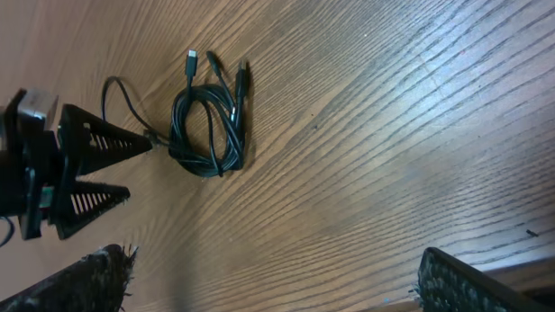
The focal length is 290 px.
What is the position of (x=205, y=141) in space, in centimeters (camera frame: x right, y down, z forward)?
(-9.0, -1.8, 36.9)

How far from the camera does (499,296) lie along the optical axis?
63 millimetres

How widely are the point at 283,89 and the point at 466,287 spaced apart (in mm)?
247

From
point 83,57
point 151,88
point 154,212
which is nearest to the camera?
point 151,88

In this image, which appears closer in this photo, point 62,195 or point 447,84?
point 447,84

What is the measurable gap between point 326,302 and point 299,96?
21.1 cm

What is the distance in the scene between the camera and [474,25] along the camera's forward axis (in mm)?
199

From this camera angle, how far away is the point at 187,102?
368 millimetres

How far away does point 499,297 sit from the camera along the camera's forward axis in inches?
2.49

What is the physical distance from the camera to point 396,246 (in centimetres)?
25.0

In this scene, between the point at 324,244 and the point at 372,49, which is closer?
the point at 372,49

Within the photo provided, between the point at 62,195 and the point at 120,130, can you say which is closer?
the point at 62,195

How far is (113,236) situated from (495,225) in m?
0.59

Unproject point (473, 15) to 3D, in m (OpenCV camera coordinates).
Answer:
(0.135, -0.097, 0.198)

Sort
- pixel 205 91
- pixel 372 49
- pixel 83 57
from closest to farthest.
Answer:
pixel 372 49, pixel 205 91, pixel 83 57

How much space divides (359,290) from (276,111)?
19.3 centimetres

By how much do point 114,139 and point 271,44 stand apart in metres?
0.18

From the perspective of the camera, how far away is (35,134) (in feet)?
0.80

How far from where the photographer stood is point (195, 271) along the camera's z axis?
16.54 inches

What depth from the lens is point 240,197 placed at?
0.35 m

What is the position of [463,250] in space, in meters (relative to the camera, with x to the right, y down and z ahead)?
(0.143, 0.072, 0.222)

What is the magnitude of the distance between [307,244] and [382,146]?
0.421ft

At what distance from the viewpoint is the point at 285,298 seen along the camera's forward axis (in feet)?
1.08
